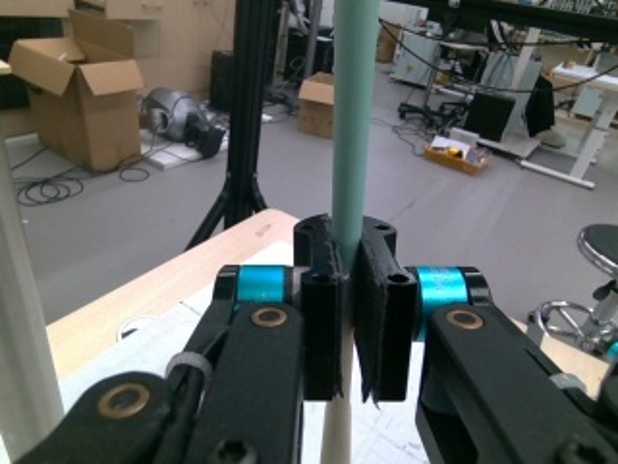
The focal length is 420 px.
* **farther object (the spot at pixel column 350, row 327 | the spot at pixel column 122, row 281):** the spot at pixel column 122, row 281
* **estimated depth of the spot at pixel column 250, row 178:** 1.38 m
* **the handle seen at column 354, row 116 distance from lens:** 0.08 m
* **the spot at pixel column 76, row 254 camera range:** 1.52 m
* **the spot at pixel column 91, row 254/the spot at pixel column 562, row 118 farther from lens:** the spot at pixel column 562, row 118
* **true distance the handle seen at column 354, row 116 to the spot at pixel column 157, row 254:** 1.62 m
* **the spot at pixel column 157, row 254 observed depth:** 1.59 m
